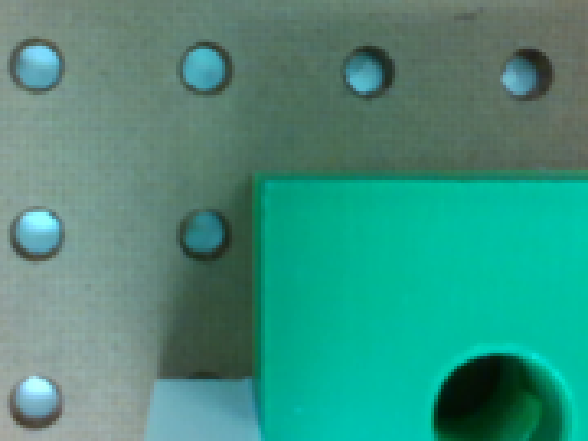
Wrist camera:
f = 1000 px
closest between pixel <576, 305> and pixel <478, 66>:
Pixel <576, 305>
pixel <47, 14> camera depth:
14.7cm
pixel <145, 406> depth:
15.6cm
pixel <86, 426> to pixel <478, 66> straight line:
8.2cm
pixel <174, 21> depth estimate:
15.0cm
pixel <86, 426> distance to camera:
15.5cm
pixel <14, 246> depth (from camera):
15.0cm
